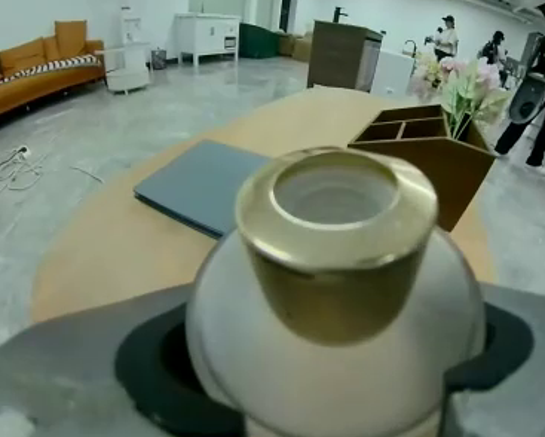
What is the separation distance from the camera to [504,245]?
741 millimetres

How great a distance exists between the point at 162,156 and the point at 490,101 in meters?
0.530

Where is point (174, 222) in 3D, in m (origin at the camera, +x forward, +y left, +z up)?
(0.244, 0.104, -0.007)

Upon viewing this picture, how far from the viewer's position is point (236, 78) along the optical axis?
2.370m

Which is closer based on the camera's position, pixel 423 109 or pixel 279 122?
pixel 423 109

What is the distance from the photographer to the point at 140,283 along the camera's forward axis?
0.195 metres

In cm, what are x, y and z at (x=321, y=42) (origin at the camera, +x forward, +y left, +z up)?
(137.6, -33.3, 137.1)

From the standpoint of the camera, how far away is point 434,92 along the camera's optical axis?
251 millimetres

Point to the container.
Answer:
[336, 289]

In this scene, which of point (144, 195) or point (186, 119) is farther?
point (186, 119)

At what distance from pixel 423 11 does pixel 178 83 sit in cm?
491.9

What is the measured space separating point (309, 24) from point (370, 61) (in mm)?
3828

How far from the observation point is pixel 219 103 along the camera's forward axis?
1.750 metres

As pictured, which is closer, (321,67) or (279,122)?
(279,122)

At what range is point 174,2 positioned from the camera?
2.197 metres

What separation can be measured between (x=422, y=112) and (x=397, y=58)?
293.0cm

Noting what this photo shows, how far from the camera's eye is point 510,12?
1.603 m

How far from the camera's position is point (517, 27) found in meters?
1.698
